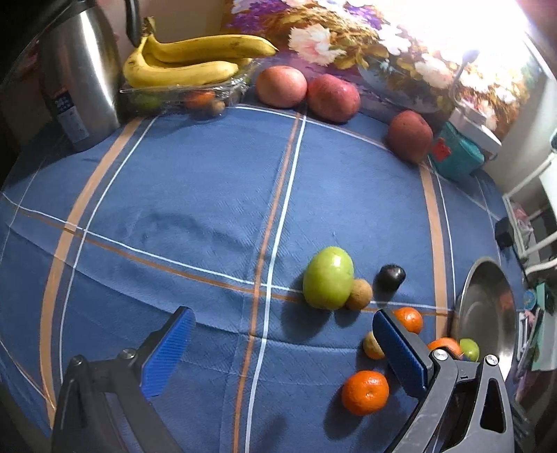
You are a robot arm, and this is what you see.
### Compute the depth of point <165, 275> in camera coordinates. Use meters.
0.158 meters

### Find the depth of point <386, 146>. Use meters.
0.272 meters

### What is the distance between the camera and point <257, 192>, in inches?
7.9 inches

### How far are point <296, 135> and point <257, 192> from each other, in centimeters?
10.3 centimeters

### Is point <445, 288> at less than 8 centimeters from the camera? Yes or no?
no

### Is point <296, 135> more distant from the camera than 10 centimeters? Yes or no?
yes

